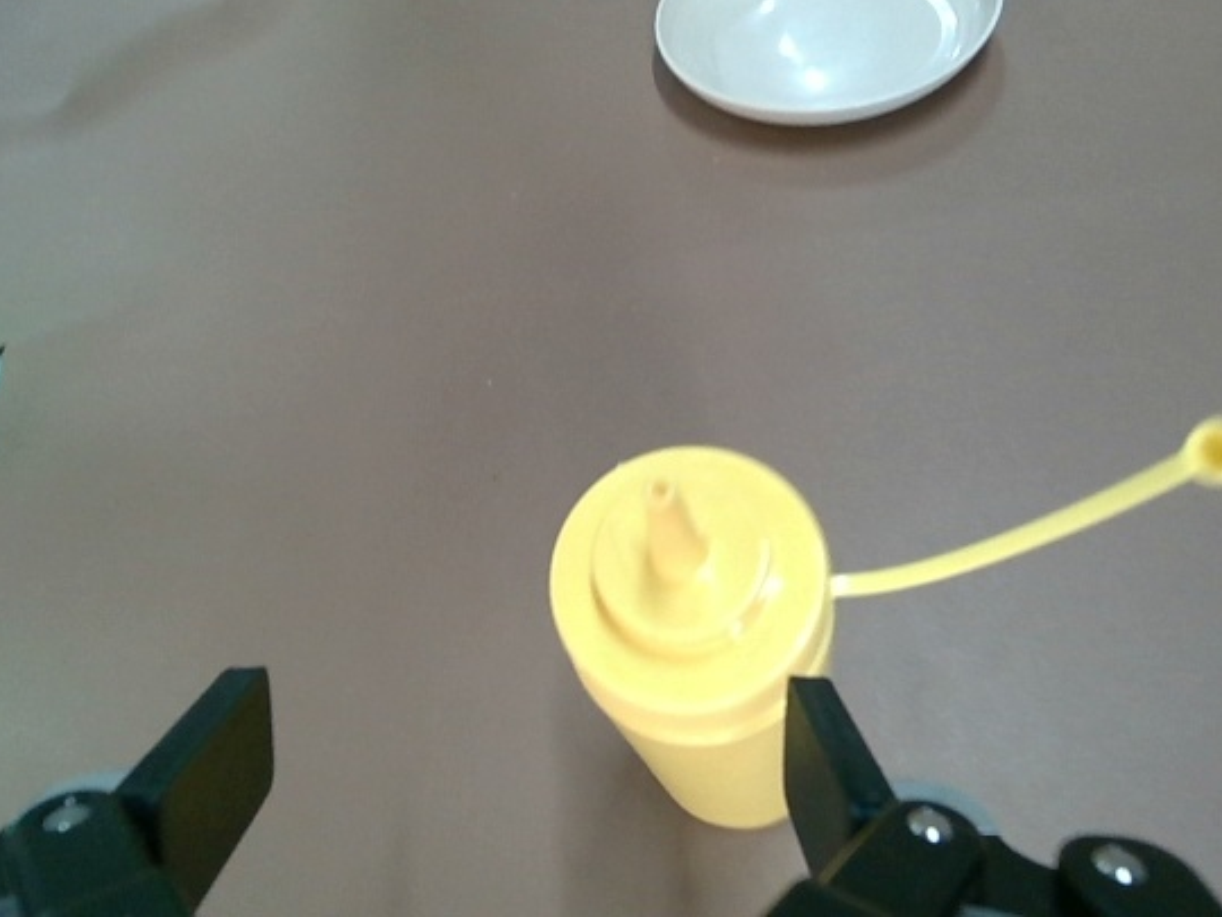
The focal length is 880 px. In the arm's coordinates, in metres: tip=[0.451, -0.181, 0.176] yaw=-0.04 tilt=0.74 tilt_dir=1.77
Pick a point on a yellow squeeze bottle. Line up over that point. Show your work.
Yellow squeeze bottle: at (693, 621)
Going straight down, the gripper lands at: (673, 821)
Error right in the image ≈ 0.029 m
Error up in the image ≈ 0.014 m
Image right, in the arm's axes = (cos(yaw), sin(yaw)) = (cos(-0.04), sin(-0.04)) = (0.999, -0.040)
Image up, in the arm's axes = (-sin(yaw), cos(yaw)) = (0.040, 0.999)
Move = error right * image right + error up * image up = 0.029 * (0.999, -0.040) + 0.014 * (0.040, 0.999) = (0.030, 0.013) m
Target = tip + move = (0.451, -0.181) + (0.030, 0.013) = (0.481, -0.168) m
Length of the move = sqrt(0.030^2 + 0.013^2) = 0.033 m
Lined up before moving (within 0.02 m)? 0.033 >= 0.02, so no
